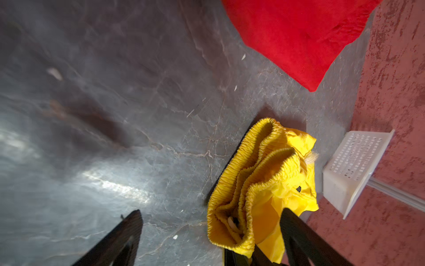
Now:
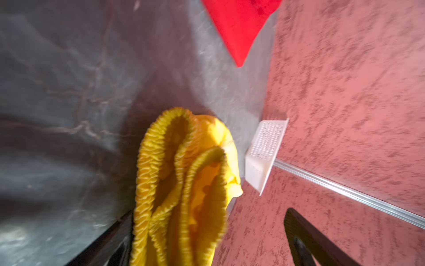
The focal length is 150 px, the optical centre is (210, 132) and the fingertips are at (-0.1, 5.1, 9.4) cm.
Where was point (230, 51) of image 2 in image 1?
[300, 83]
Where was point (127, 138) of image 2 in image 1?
[224, 157]
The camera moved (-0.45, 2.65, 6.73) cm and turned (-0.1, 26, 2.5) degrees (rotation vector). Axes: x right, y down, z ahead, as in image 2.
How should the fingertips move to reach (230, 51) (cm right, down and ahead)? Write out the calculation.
In image 1: (300, 83)
Lens distortion: small
Corrected for the turn = (300, 83) rotated by (0.1, -26, -2.5) degrees = (221, 87)
Parallax in y = 87 - 51 = 36 px
Pixels from centre = 87 - 132 = -45 px
Depth = (focal length * move down - pixels from centre * move ahead) / parallax = (150 * 2.65 - (-45) * 6.73) / 36 = (397.5 - (-302.85)) / 36 = 700.35 / 36 = 19.5 cm
Right of the camera ~ 2.5 cm
Down from the camera ~ -9.8 cm
From the fingertips = (right, down, depth) - fingertips = (2.5, -9.8, 19.5) - (-0.1, 5.1, 9.4) = (2.6, -14.9, 10.1) cm
Would closing now pinch that exact spot? no
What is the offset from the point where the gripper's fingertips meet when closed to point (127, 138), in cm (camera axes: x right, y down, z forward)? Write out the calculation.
In image 1: (224, 157)
Lens distortion: small
Corrected for the turn = (224, 157) rotated by (0.1, -26, -2.5) degrees = (155, 159)
Parallax in x = 155 - 127 = 28 px
Pixels from centre = 155 - 210 = -55 px
Depth = (focal length * move right - pixels from centre * move ahead) / parallax = (150 * (-0.45) - (-55) * 6.73) / 28 = (-67.5 - (-370.15)) / 28 = 302.65 / 28 = 10.8 cm
Right of the camera = (x - centre x) * depth / focal length = (127 - 210) * 10.8 / 150 = -6.0 cm
Down from the camera = (y - centre y) * depth / focal length = (138 - 132) * 10.8 / 150 = 0.4 cm
From the fingertips = (right, down, depth) - fingertips = (-6.0, 0.4, 10.8) - (-0.1, 5.1, 9.4) = (-5.9, -4.7, 1.4) cm
Would closing now pinch that exact spot? no
